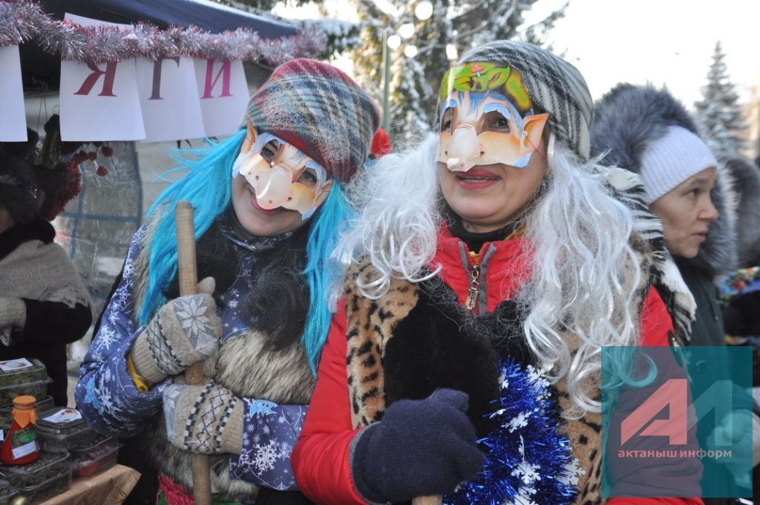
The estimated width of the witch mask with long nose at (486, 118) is 5.8 inches.
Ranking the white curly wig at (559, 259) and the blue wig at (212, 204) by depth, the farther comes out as the blue wig.
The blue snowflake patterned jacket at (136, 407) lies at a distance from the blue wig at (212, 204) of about 12.6 inches.
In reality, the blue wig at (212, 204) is 11.5 inches wide.
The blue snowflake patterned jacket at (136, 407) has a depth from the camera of 42.7 inches.
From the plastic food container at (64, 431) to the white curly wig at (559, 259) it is 34.6 inches.
